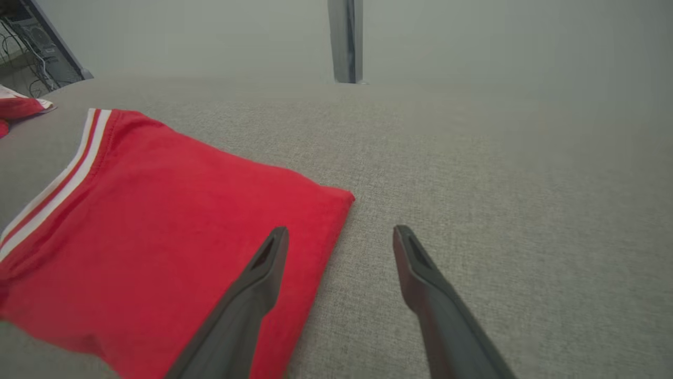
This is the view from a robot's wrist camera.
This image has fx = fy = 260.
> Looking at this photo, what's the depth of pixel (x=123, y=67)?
850mm
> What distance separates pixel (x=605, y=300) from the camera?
143mm
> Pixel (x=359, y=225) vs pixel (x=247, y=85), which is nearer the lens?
Pixel (x=359, y=225)
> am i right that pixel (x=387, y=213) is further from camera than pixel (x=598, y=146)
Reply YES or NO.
NO
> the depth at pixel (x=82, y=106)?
367mm
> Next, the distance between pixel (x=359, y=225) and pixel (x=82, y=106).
460mm
